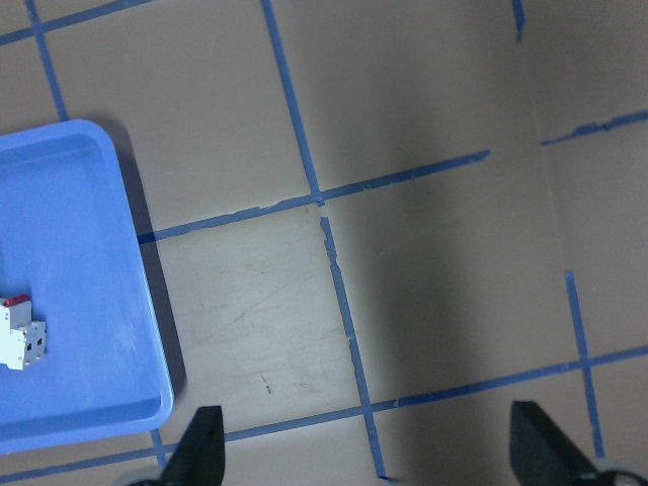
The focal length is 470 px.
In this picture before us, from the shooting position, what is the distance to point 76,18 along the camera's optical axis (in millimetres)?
490

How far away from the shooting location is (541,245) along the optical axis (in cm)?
49.6

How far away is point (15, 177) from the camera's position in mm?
504

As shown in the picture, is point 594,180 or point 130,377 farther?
point 130,377

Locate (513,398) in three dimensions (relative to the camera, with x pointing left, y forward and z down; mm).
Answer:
(-202, 511, 171)

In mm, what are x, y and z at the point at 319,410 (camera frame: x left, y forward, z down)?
(10, 520, 187)

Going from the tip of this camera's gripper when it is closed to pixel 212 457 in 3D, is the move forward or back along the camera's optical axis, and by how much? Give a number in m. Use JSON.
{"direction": "back", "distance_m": 0.030}

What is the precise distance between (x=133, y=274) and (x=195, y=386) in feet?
0.464

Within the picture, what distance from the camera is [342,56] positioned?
48.5cm

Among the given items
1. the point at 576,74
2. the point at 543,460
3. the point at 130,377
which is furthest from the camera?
the point at 130,377

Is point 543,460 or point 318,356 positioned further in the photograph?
point 318,356

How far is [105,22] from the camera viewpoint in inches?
19.26

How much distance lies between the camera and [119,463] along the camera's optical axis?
0.534 metres

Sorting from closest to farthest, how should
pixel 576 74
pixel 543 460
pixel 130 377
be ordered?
pixel 543 460
pixel 576 74
pixel 130 377

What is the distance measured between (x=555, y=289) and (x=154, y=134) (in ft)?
1.502

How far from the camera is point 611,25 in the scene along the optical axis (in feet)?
1.554

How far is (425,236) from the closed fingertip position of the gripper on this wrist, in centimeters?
35.6

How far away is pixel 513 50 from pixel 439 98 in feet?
0.291

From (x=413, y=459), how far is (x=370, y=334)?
0.150m

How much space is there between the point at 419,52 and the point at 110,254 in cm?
39.2

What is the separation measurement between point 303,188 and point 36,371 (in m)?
0.363

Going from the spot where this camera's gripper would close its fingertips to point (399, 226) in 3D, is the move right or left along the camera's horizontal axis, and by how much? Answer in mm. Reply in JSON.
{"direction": "right", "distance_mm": 64}

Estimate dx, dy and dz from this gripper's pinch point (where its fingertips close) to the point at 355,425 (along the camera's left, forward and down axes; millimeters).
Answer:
(-18, 359, 145)

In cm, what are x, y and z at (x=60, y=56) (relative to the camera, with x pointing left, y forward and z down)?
(28.4, 49.4, -19.7)

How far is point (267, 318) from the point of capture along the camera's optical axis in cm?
51.2

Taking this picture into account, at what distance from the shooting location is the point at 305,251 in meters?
0.504
